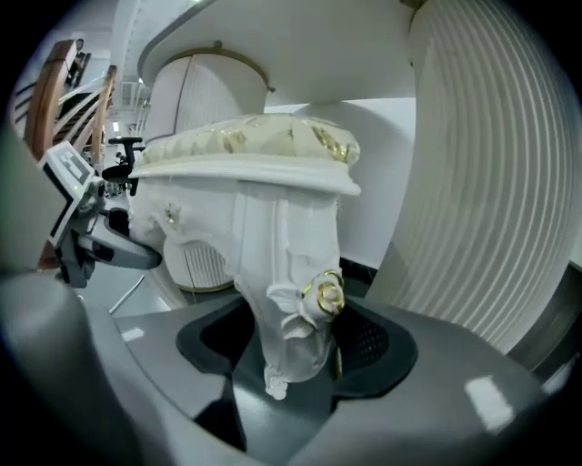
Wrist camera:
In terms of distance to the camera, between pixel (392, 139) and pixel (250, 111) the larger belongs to pixel (392, 139).
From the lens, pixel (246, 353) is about 26 cm away.
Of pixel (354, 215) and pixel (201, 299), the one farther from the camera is pixel (354, 215).
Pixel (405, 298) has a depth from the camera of 14 cm.
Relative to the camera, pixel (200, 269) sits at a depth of 37 cm.
